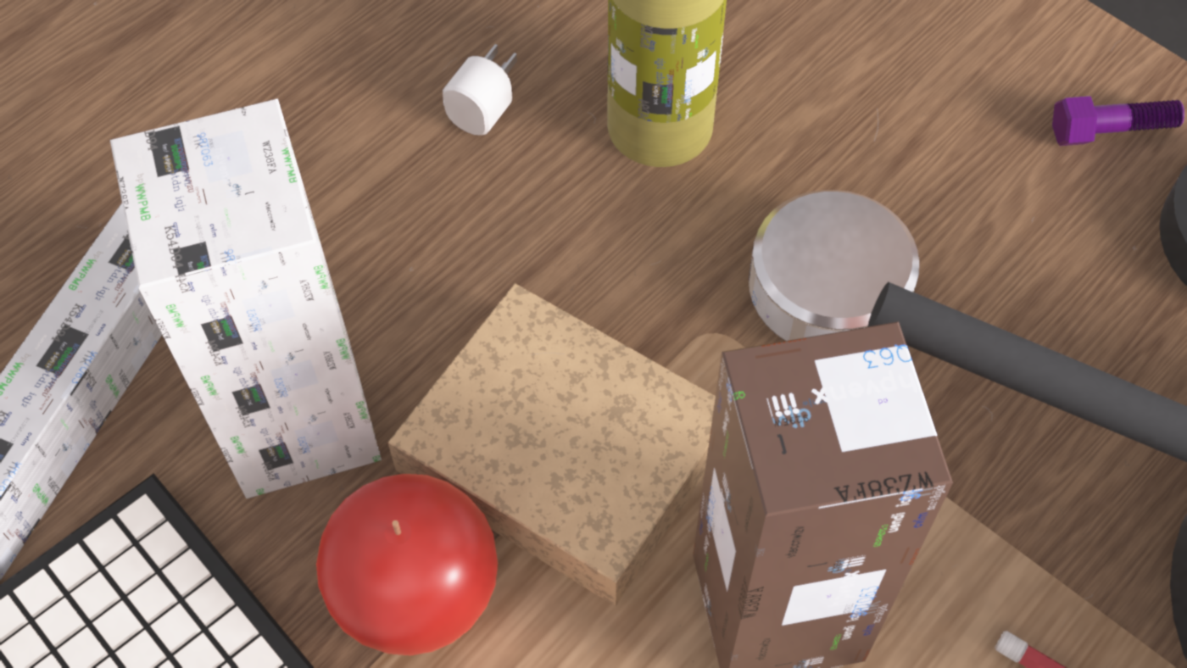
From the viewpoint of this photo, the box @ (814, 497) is 52.0 centimetres away.
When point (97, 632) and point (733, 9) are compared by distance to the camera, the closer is point (97, 632).
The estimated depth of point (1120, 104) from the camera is 83.7 centimetres.
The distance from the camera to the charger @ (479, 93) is 82.2 centimetres.
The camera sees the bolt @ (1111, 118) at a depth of 83.2 centimetres.
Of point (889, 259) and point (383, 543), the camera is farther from point (889, 259).
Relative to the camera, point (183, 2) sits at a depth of 90.3 centimetres.
